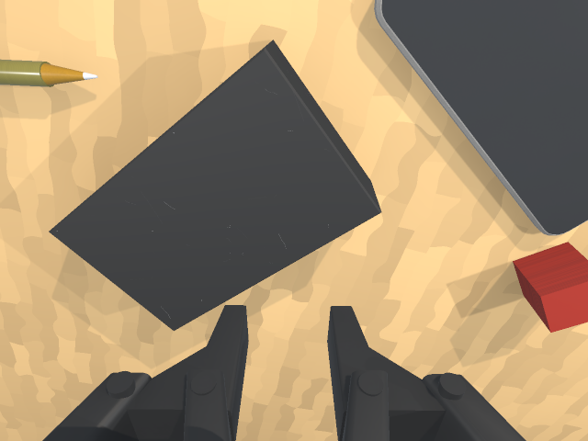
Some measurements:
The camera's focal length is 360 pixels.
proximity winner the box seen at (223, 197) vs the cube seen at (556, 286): The box
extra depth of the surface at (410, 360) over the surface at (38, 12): 0.106 meters
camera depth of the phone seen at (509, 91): 0.156 meters
